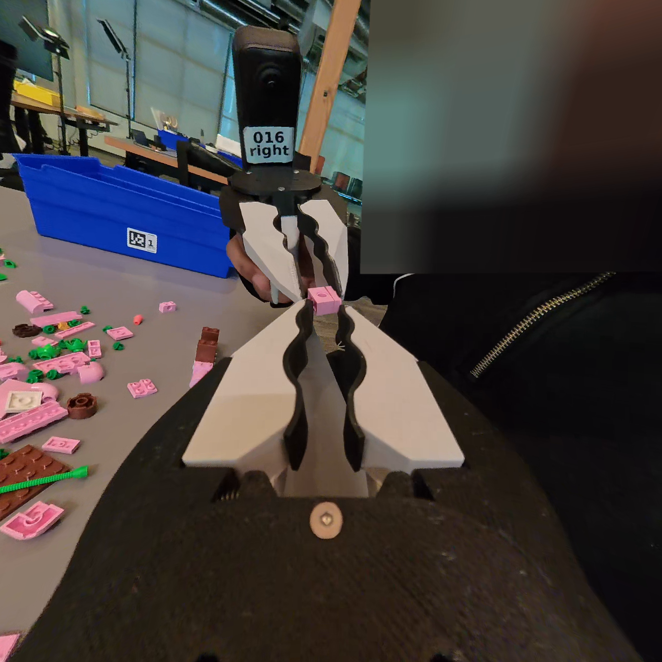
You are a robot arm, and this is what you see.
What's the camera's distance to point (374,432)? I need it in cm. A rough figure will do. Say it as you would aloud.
seven centimetres

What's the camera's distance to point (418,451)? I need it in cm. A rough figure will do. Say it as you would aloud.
seven centimetres

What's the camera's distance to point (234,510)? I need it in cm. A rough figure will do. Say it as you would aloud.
five centimetres

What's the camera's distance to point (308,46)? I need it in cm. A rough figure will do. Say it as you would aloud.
three hundred seventy-two centimetres

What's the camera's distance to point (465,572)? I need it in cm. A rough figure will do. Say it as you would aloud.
four centimetres

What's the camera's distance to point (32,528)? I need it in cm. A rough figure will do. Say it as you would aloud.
fourteen centimetres

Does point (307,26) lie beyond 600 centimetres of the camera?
no

